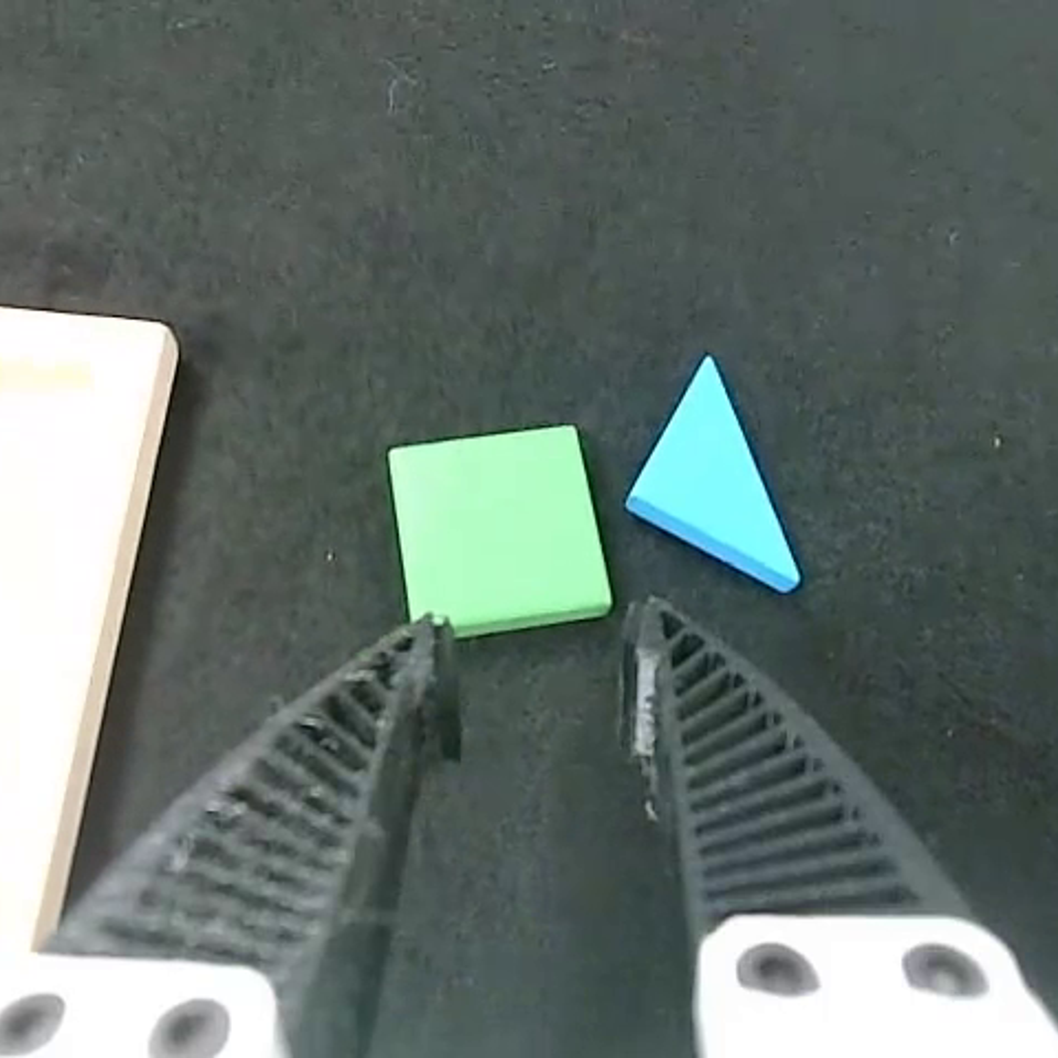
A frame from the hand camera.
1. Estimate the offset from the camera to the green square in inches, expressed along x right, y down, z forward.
-0.3, 0.1, 7.0
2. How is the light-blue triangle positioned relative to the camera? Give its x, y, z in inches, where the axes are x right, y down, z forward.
1.2, -0.2, 7.3
